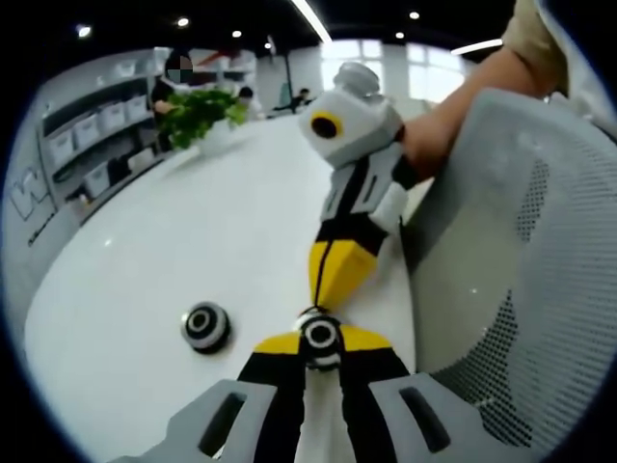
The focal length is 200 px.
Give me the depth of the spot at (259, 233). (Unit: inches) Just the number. 9.7
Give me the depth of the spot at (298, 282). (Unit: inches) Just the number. 7.2
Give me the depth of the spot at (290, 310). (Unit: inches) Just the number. 6.3
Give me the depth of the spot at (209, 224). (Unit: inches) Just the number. 10.9
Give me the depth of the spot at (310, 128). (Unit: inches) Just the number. 6.0
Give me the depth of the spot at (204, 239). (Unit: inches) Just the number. 9.8
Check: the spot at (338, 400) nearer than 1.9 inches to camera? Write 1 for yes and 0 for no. 0
